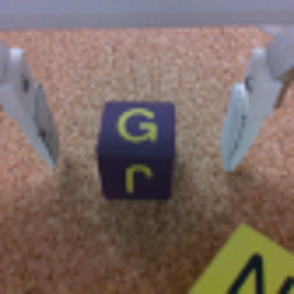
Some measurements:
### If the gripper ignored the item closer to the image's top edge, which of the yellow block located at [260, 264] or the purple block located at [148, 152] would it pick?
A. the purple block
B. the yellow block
B.

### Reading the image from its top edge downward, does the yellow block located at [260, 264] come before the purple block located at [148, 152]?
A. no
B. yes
A.

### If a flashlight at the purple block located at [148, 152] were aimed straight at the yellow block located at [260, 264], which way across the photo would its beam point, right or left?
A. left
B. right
B.

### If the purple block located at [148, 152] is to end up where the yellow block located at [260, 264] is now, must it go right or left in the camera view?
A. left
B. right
B.

